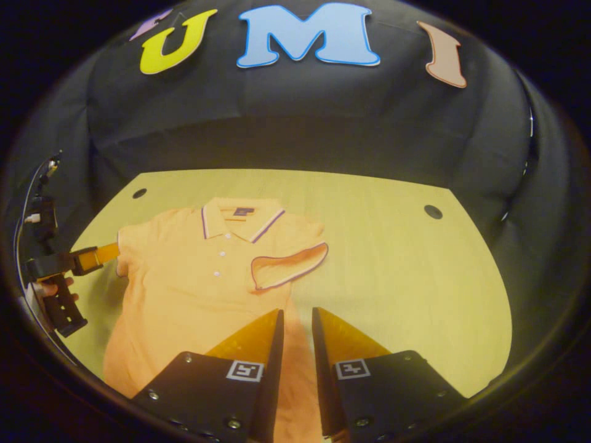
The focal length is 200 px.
What's the camera depth reading for the wooden table at (394,277) (mm)? 288
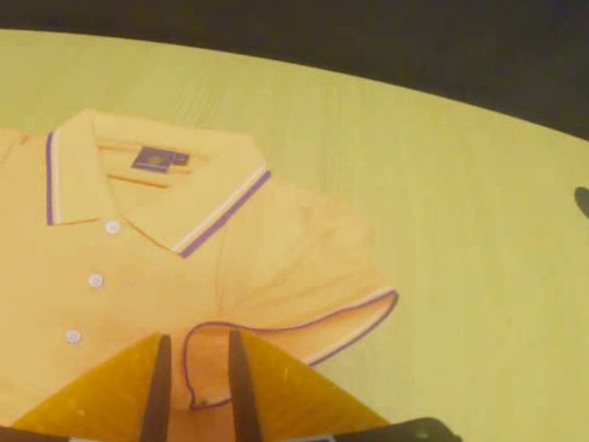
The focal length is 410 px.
What's the camera depth reading for the wooden table at (497,296) (mm)? 284
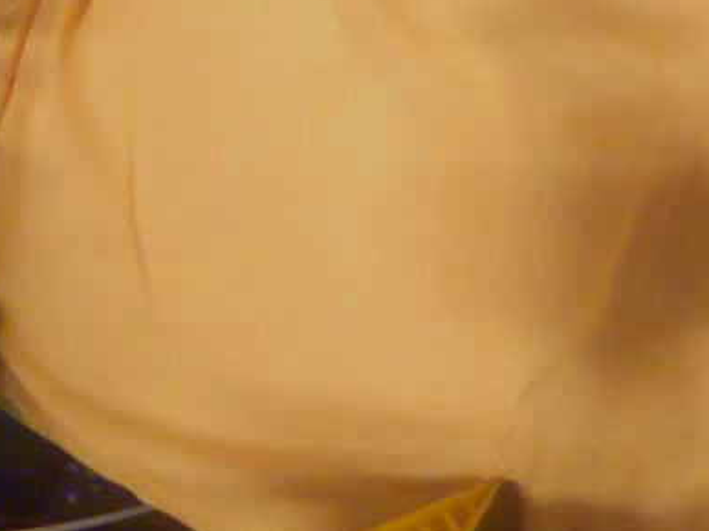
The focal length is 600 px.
What's the camera depth reading for the spot at pixel (418,151) (mm)? 136
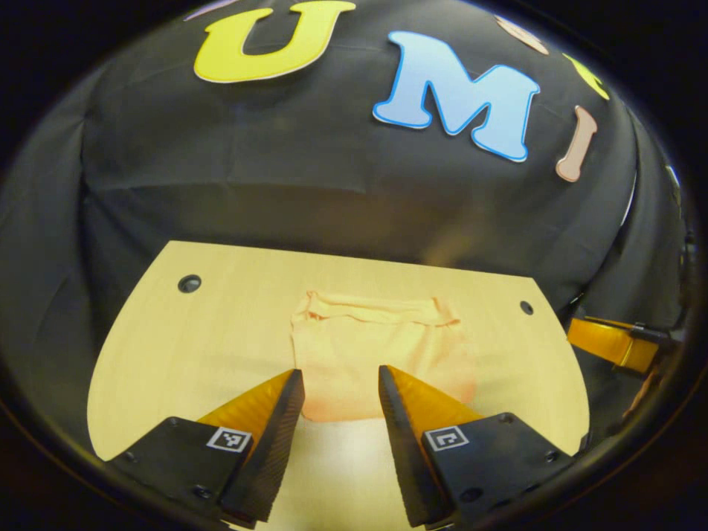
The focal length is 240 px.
What's the camera depth reading for the wooden table at (178,355) (mm)? 310
